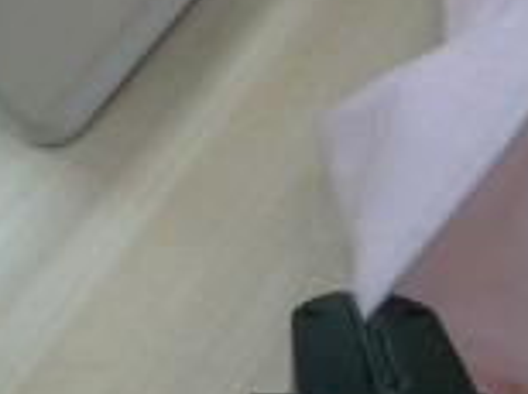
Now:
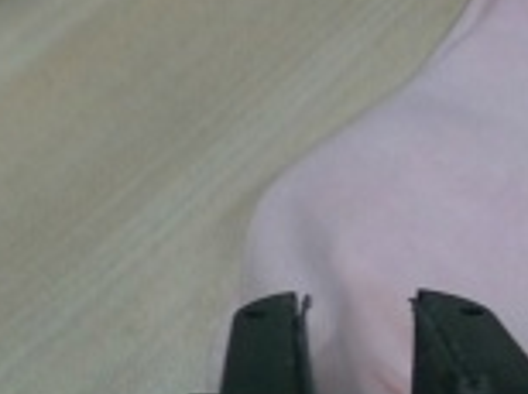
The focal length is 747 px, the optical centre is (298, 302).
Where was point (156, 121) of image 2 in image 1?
[244, 243]
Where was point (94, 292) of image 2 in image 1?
[215, 392]
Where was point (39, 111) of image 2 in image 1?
[159, 256]
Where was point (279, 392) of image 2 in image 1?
on the gripper
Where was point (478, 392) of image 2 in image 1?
on the gripper
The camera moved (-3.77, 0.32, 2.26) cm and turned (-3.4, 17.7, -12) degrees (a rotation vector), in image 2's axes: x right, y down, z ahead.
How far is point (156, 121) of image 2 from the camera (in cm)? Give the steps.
Same point in image 1: (244, 243)
Lens distortion: small
Without the rotation = (244, 243) rotated by (3.4, -17.7, 12) degrees = (19, 156)
Shift in x = 19 - 156 = -137 px
Pixels from centre = 19 - 298 = -279 px
Depth = (focal length · move right - pixels from centre · move ahead) / shift = (747 · (-3.77) - (-279) · 2.26) / (-137) = (-2816.19 - (-630.54)) / (-137) = -2185.65 / (-137) = 16.0 cm
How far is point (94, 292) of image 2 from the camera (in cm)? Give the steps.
Same point in image 1: (215, 392)
Lens distortion: small
Without the rotation = (215, 392) rotated by (3.4, -17.7, 12) degrees = (-47, 307)
Shift in x = -47 - 94 = -141 px
Pixels from centre = -47 - 298 = -345 px
Depth = (focal length · move right - pixels from centre · move ahead) / shift = (747 · (-3.77) - (-345) · 2.26) / (-141) = (-2816.19 - (-779.7)) / (-141) = -2036.49 / (-141) = 14.4 cm
